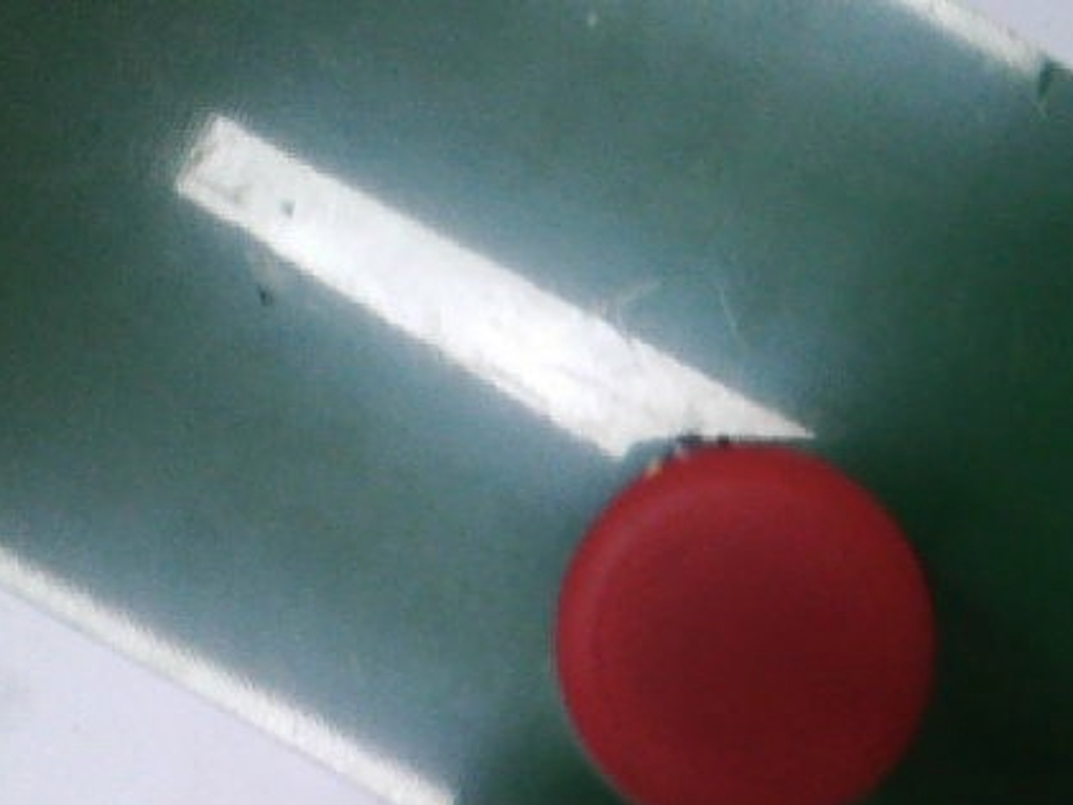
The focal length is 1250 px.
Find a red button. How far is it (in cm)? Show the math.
Pixel: (742, 648)
Opposite edges: (556, 643), (931, 643)
Size in the image = 931 - 556 = 375 px
Real size: about 4.2 cm
Depth = focal length * real size / size in the image = 1250 * 4.2 / 375 = 14.0 cm
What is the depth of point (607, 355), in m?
0.192
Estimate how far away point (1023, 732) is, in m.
0.194
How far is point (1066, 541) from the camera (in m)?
0.191
